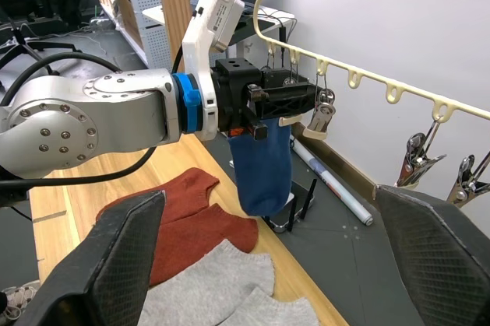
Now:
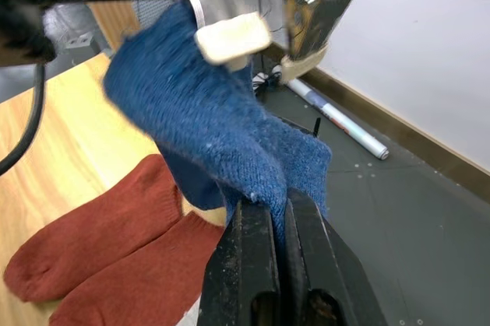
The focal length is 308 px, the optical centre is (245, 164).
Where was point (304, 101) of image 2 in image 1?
[307, 166]
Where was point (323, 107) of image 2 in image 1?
[322, 173]
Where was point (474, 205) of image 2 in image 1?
hidden
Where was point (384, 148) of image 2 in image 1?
[369, 215]
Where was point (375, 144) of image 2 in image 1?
[362, 211]
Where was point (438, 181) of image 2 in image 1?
hidden
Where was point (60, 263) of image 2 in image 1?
hidden
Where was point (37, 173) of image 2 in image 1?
[116, 167]
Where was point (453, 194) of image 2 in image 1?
hidden
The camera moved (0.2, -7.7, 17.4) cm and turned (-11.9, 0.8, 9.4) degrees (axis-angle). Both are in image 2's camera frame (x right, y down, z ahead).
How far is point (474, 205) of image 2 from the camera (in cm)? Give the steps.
Match in image 1: hidden, so can't triangulate
Depth: about 91.9 cm
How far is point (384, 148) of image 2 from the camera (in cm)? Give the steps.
Match in image 1: (369, 215)
Lens distortion: small
Without the rotation = (369, 215) rotated by (11.9, -0.8, -9.4) degrees = (365, 130)
Parallax in x = 365 - 384 = -19 px
Pixels from centre = 365 - 245 = 120 px
Depth = (focal length * move right - pixels from centre * move ahead) / parallax = (308 * 0.2 - 120 * 17.4) / (-19) = (61.6 - 2088) / (-19) = -2026.4 / (-19) = 106.7 cm
